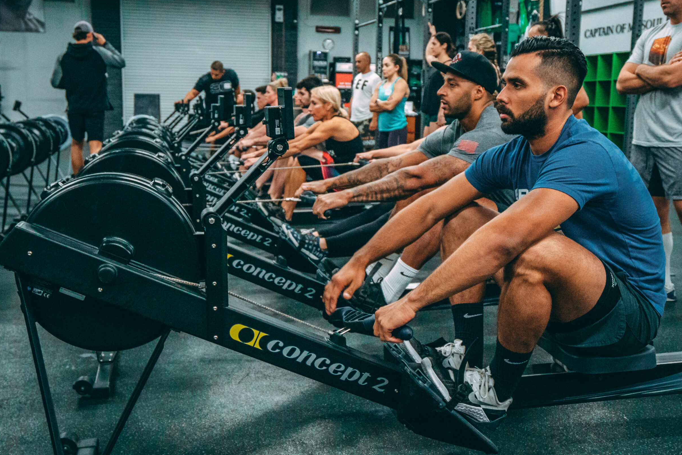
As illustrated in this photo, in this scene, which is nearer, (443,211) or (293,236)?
(443,211)

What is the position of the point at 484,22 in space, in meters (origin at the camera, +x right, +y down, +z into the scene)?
(2.99, -4.25, 12.41)

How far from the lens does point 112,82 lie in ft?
40.1

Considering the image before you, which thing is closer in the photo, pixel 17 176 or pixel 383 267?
pixel 383 267

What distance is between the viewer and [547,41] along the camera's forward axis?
1.58 metres

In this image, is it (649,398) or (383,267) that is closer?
(649,398)

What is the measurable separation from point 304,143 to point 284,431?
2.93 m

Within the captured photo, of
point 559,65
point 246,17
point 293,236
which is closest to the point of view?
point 559,65

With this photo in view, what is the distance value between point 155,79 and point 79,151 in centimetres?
745

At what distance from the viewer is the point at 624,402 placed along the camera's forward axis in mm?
2148

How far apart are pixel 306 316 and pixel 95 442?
4.92ft

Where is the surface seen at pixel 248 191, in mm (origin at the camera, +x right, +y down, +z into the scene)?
(-758, -294, 4936)

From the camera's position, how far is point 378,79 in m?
6.60

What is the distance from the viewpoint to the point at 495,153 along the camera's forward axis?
188 cm

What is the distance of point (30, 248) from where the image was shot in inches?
61.4

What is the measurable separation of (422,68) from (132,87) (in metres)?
6.10

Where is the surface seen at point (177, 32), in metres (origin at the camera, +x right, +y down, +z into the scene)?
(-3.44, -4.11, 12.66)

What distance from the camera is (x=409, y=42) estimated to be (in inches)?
411

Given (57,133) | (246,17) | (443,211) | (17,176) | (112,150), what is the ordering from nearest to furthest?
1. (443,211)
2. (112,150)
3. (57,133)
4. (17,176)
5. (246,17)

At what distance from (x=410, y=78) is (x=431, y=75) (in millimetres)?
7695

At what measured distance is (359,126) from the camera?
7137 millimetres

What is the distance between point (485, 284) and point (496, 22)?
11113 mm

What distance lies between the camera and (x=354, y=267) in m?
1.83
